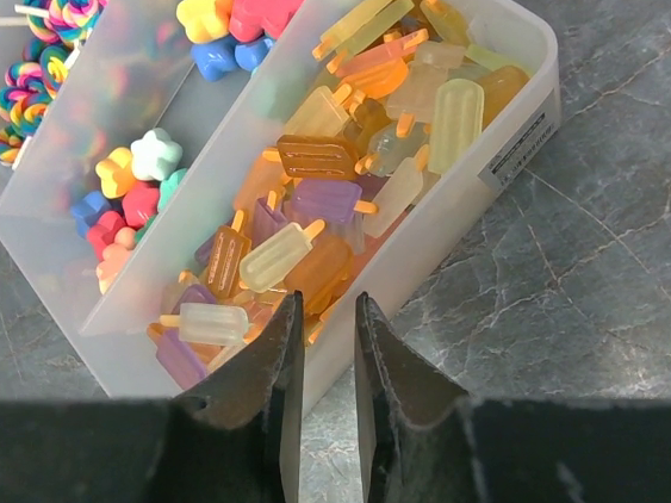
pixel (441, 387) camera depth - 8.2 centimetres.
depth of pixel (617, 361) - 16.2 centimetres.
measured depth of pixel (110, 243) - 22.5 centimetres.
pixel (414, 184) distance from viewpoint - 16.5 centimetres.
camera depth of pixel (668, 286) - 15.7 centimetres.
